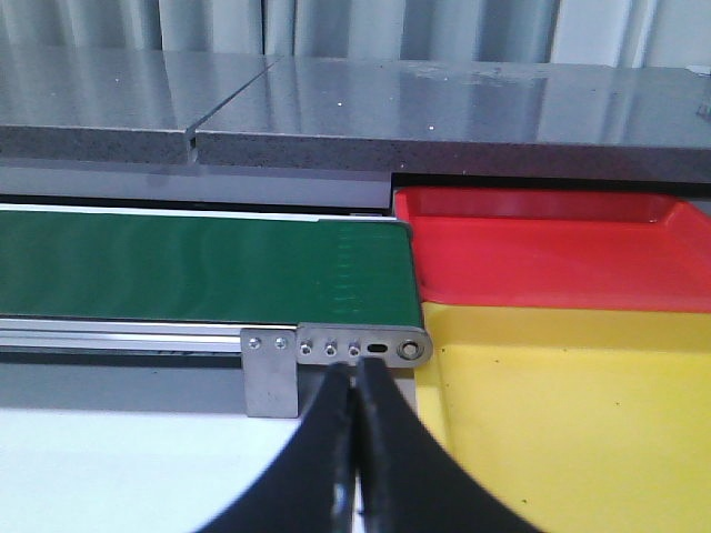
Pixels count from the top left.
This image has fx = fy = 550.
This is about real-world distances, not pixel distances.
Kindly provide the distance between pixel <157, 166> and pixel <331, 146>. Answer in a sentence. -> Pixel <157, 166> and pixel <331, 146> sit about 20.2 cm from each other.
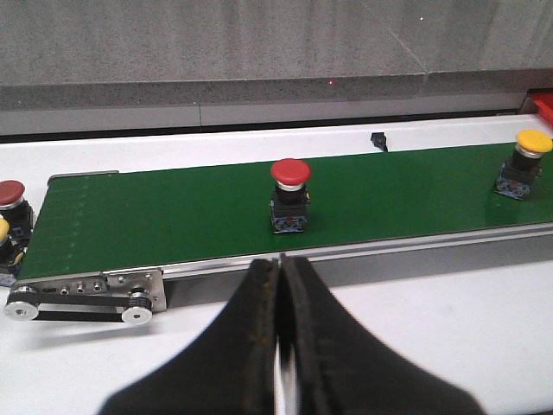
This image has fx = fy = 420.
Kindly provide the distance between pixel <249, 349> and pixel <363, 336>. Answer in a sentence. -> Pixel <249, 349> and pixel <363, 336> sit about 2.1 cm from each other.
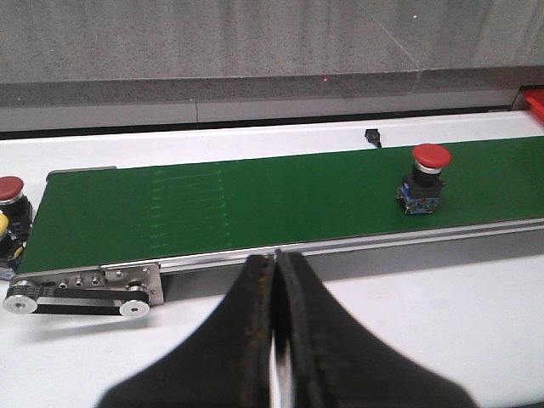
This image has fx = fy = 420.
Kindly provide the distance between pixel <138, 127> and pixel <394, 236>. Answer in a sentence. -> Pixel <138, 127> and pixel <394, 236> sit about 45.1 cm from each other.
